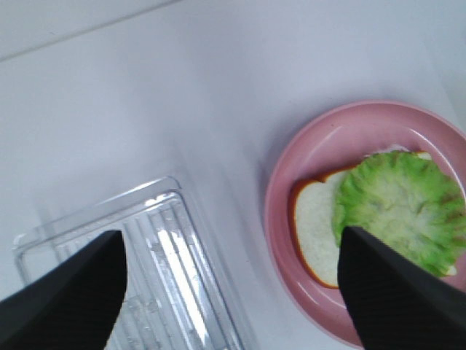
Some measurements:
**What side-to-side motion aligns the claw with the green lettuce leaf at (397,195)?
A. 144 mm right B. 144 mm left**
A.

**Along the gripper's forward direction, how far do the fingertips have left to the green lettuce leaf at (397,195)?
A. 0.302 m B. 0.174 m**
B.

